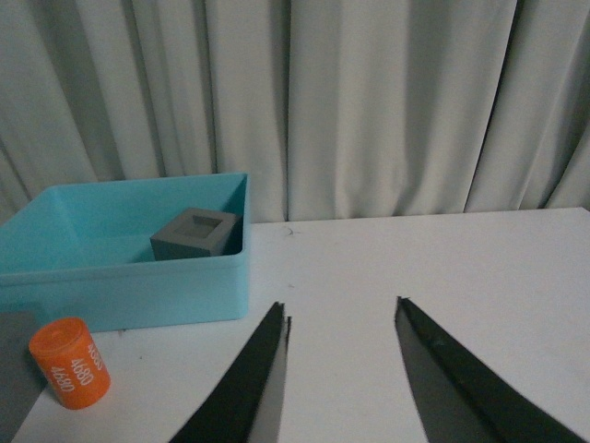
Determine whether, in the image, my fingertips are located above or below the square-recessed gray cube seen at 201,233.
below

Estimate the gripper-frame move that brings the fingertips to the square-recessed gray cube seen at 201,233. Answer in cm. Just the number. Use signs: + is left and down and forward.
13.6, 18.6, 34.7

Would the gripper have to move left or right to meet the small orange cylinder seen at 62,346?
left

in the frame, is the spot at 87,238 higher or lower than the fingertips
higher

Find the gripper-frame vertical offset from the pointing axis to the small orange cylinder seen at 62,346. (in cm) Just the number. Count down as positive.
18.5

